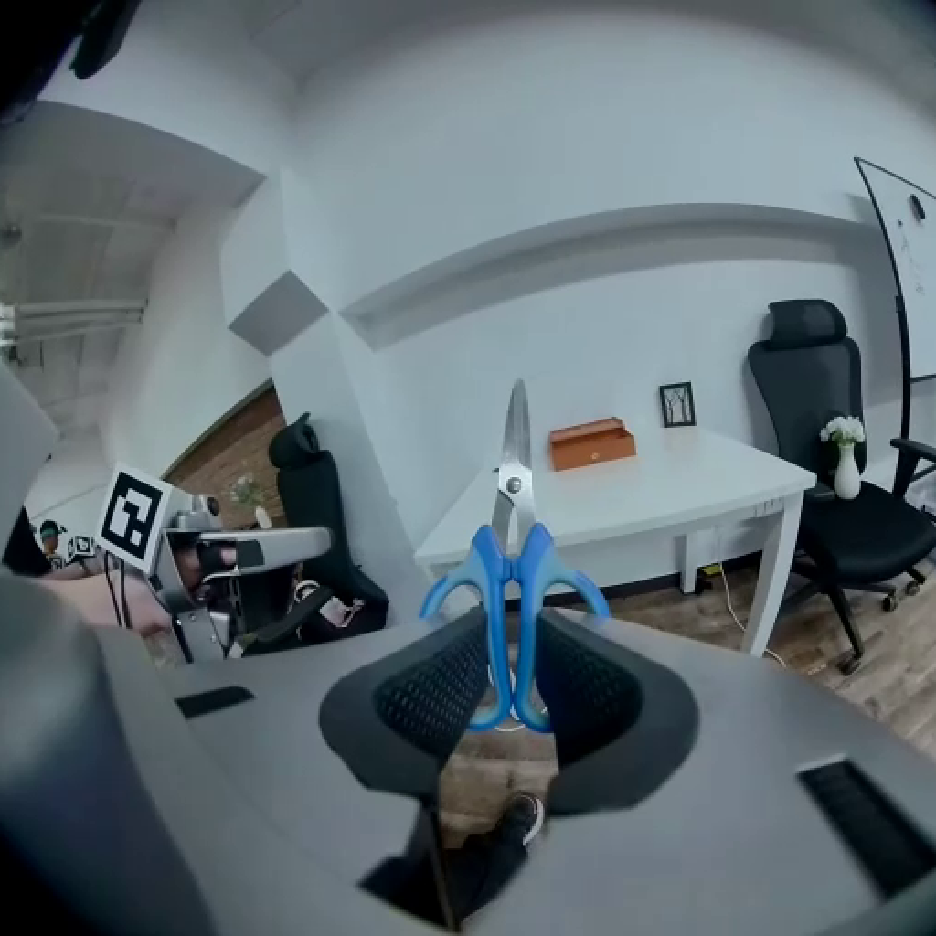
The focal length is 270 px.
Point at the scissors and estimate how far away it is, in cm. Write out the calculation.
Location: (489, 567)
Opposite edges: (472, 544), (603, 599)
Size in pixels = √((603 - 472)² + (599 - 544)²) = 142 px
True size ≈ 6.2 cm
Distance from the camera = focal length · true size / size in pixels = 270 · 6.2 / 142 = 11.8 cm
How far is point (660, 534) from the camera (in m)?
0.52
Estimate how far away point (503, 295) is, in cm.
104.4
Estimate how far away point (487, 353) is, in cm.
111.9
